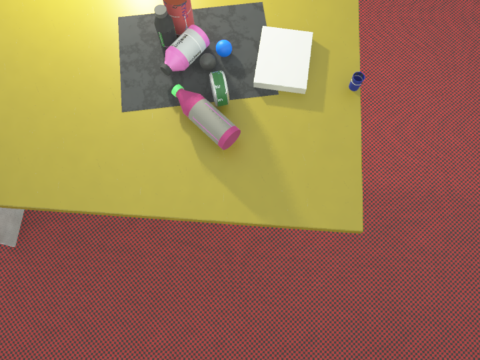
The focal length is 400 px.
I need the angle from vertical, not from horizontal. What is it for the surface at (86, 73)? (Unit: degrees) 90 degrees
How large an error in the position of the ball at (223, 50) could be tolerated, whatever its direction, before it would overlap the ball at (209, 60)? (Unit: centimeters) 1.6cm
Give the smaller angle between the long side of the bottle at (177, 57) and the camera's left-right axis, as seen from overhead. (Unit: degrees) 51 degrees
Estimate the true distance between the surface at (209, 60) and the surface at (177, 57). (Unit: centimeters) 8.2cm
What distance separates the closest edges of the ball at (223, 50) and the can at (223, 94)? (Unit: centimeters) 6.9cm
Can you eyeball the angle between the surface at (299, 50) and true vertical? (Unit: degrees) 90 degrees
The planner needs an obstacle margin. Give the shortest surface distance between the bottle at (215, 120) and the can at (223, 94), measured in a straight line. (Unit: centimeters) 0.7cm
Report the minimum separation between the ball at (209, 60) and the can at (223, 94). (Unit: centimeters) 3.6cm
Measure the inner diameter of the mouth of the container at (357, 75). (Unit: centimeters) 2.8cm
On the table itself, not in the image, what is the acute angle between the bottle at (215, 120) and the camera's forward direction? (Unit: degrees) 45 degrees
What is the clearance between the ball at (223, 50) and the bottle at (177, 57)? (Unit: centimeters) 1.8cm
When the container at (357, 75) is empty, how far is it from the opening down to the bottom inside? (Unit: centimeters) 4.6cm
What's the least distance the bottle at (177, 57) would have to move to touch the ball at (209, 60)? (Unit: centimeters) 0.8cm
